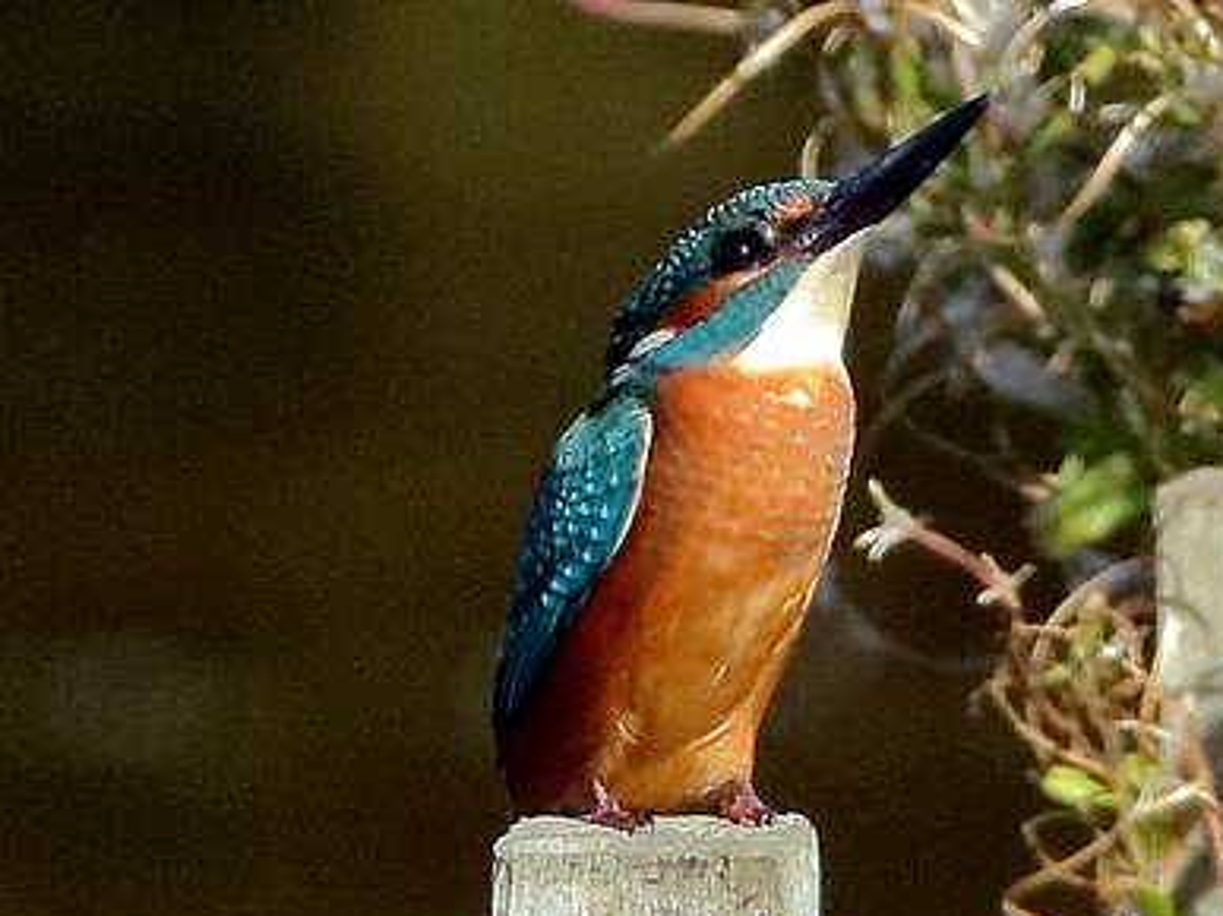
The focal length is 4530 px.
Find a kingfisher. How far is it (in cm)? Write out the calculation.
Pixel: (696, 506)
Edge pixels: (576, 810), (981, 96)
Size in the image = √((981 - 576)² + (810 - 96)²) = 821 px
Real size ≈ 14.5 cm
Distance = focal length · real size / size in the image = 4530 · 14.5 / 821 = 80.0 cm
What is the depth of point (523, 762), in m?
0.82
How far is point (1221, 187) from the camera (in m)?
0.85
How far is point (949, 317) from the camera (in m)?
0.91
